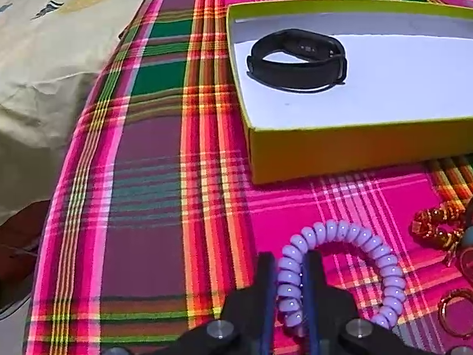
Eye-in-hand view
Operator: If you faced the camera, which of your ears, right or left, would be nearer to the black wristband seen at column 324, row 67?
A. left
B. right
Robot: A. left
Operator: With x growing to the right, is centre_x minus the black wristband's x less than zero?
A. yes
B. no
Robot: A. yes
